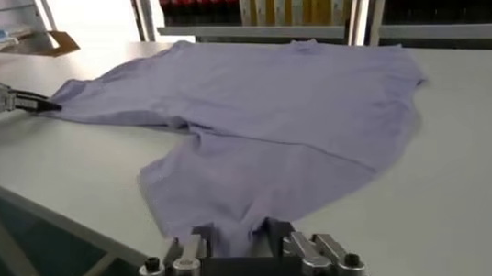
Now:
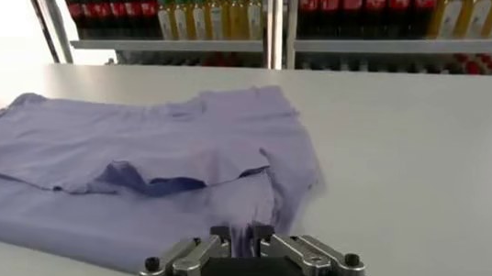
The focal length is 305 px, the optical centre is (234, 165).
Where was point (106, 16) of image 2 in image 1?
[191, 3]
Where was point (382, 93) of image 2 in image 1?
[484, 71]
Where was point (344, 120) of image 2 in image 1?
[433, 96]
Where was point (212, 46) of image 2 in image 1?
[291, 32]
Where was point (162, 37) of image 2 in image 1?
[240, 23]
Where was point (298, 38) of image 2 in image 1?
[384, 23]
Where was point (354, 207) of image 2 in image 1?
[439, 178]
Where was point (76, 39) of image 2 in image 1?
[162, 26]
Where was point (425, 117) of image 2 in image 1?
out of view
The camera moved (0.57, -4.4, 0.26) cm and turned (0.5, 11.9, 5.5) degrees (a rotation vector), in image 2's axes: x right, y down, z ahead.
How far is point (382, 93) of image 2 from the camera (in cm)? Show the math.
Match in image 1: (484, 71)
Lens distortion: small
With the camera's turn undone = (484, 71) rotated by (-0.5, -11.9, -5.5) degrees = (384, 68)
Parallax in y = 68 - 93 = -25 px
Pixels from centre = 68 - 165 = -97 px
Depth = (focal length · move down - pixels from centre · move ahead) / parallax = (305 · (-4.4) - (-97) · 0.26) / (-25) = (-1342 - (-25.22)) / (-25) = -1316.78 / (-25) = 52.7 cm
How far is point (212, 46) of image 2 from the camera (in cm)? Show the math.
Match in image 1: (291, 32)
Lens distortion: small
With the camera's turn undone = (291, 32) rotated by (-0.5, -11.9, -5.5) degrees = (214, 35)
Parallax in y = 35 - 46 = -11 px
Pixels from centre = 35 - 165 = -130 px
Depth = (focal length · move down - pixels from centre · move ahead) / parallax = (305 · (-4.4) - (-130) · 0.26) / (-11) = (-1342 - (-33.8)) / (-11) = -1308.2 / (-11) = 118.9 cm
